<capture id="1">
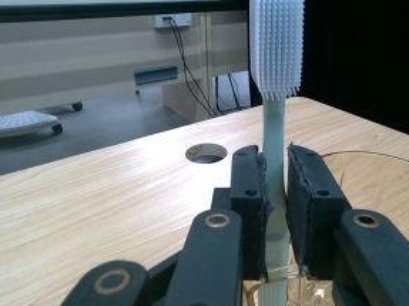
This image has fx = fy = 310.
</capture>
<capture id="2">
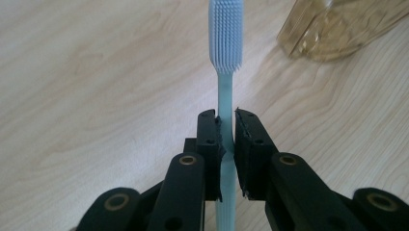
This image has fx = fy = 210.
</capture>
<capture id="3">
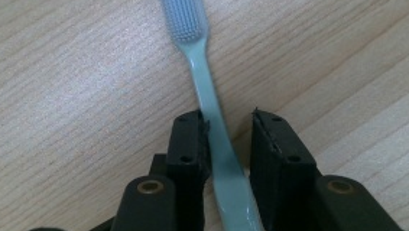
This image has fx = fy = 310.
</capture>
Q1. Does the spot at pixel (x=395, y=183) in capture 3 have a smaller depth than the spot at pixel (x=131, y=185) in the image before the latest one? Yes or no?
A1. Yes

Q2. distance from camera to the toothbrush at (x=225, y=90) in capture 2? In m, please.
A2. 0.09

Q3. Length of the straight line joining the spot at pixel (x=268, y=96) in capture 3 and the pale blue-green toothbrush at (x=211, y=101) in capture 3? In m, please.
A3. 0.02

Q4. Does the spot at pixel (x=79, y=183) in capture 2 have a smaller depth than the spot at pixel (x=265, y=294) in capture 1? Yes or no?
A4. No

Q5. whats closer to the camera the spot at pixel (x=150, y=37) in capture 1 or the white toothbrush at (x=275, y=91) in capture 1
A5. white toothbrush at (x=275, y=91) in capture 1

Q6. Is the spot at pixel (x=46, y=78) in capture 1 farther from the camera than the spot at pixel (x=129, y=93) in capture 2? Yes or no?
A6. Yes

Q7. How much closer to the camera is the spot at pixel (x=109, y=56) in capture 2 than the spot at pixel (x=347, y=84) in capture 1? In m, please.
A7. 0.93

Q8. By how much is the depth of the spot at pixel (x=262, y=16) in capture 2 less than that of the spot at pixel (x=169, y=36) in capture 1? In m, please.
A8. 1.21

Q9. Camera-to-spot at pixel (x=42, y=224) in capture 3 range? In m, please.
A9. 0.12

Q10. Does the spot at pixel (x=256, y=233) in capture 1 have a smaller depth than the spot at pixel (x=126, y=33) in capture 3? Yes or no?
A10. Yes

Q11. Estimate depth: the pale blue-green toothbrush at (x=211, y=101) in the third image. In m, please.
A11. 0.11

